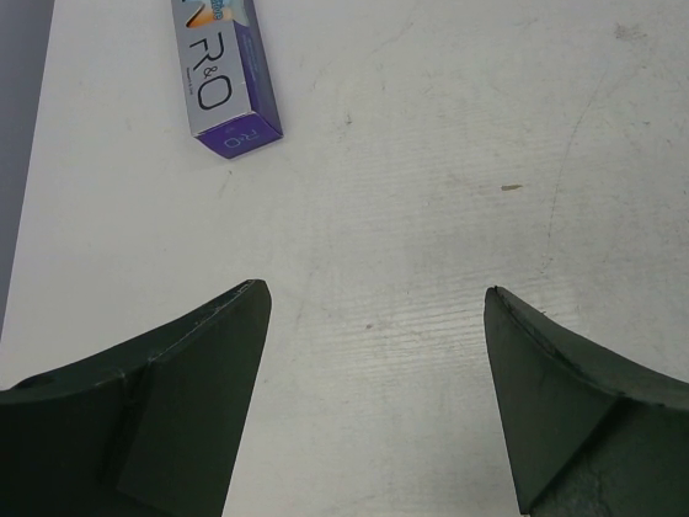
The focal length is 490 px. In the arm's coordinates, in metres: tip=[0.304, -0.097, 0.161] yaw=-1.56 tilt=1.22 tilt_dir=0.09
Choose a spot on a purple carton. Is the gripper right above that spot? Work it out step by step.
Purple carton: at (230, 105)
Going straight down, the gripper lands at: (441, 348)
Offset right in the image ≈ -0.130 m
Offset up in the image ≈ 0.156 m
Image right, in the arm's axes = (cos(yaw), sin(yaw)) = (cos(-1.56), sin(-1.56)) = (0.011, -1.000)
Image up, in the arm's axes = (-sin(yaw), cos(yaw)) = (1.000, 0.011)
Move = offset right × image right + offset up × image up = -0.130 × (0.011, -1.000) + 0.156 × (1.000, 0.011) = (0.155, 0.132) m
Target = tip + move = (0.304, -0.097) + (0.155, 0.132) = (0.459, 0.035) m
Length of the move = √(0.155² + 0.132²) = 0.204 m
Lined up (within 0.02 m)? 0.204 ≥ 0.02, so no
